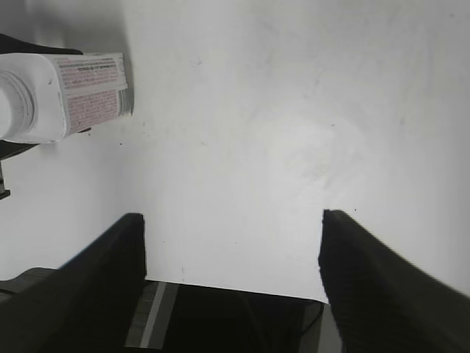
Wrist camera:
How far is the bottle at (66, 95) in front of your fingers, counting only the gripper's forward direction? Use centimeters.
Around 12.6 centimeters.
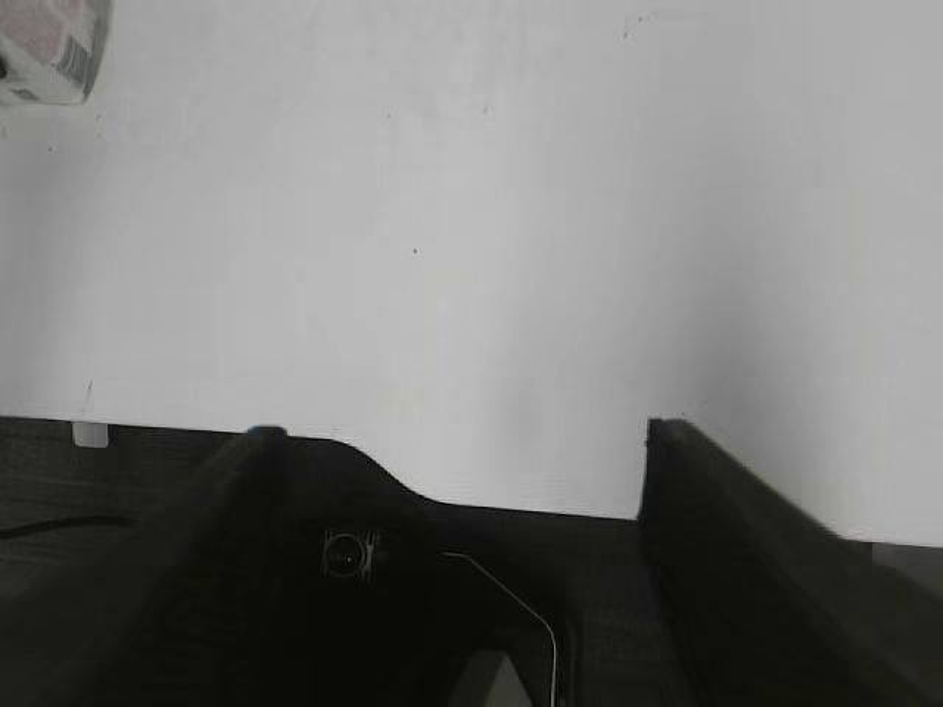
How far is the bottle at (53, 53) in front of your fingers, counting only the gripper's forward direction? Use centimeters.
Around 28.8 centimeters.
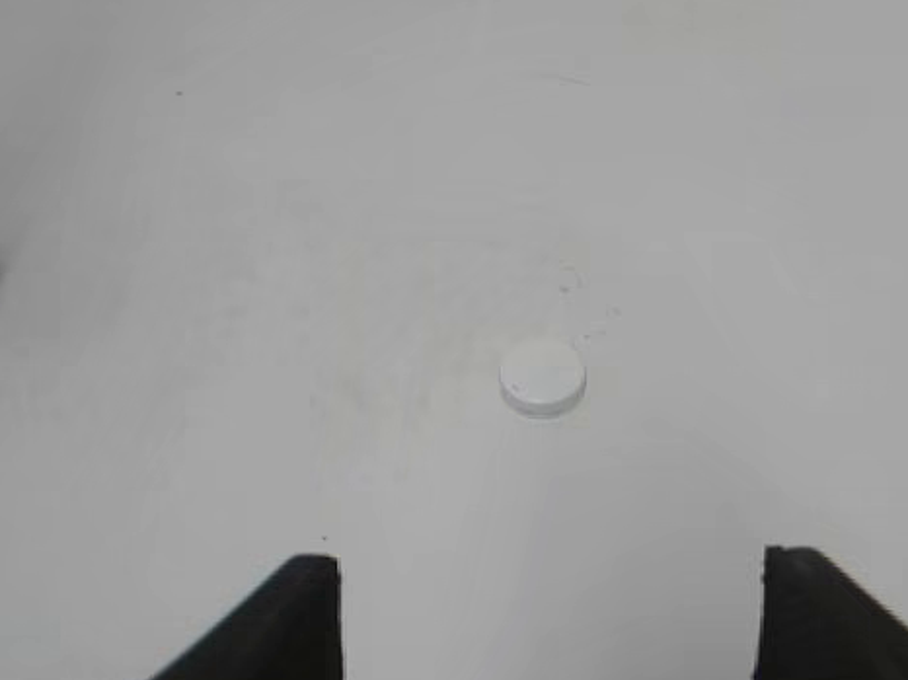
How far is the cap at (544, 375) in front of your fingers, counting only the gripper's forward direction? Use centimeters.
Around 30.8 centimeters.
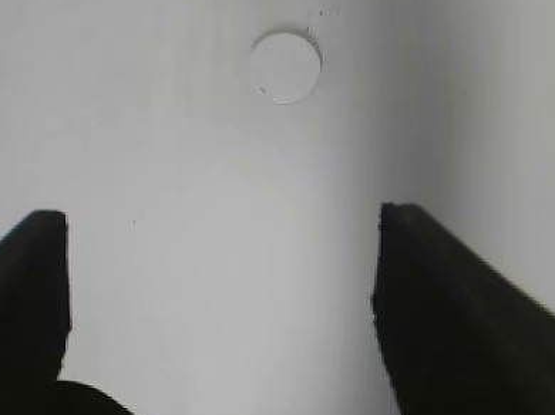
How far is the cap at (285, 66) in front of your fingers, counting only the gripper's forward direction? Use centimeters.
Around 25.2 centimeters.
